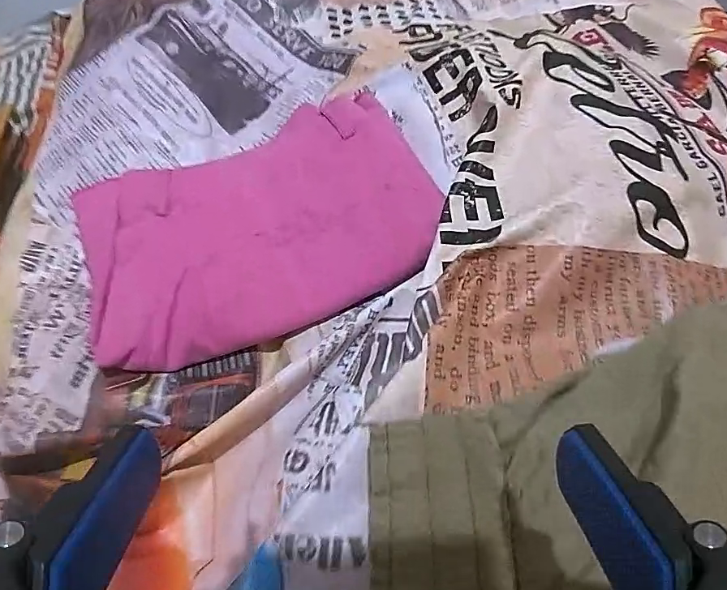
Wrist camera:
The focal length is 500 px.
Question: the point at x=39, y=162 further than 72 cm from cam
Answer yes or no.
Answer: No.

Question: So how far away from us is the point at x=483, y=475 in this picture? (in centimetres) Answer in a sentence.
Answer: Measured from the camera, the point at x=483, y=475 is 17.3 cm away.

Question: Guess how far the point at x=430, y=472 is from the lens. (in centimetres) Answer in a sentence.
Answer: In this image, the depth of the point at x=430, y=472 is roughly 17.6 cm.

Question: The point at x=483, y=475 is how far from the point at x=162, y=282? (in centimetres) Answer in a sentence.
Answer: The vector from the point at x=162, y=282 to the point at x=483, y=475 has a length of 23.1 cm.

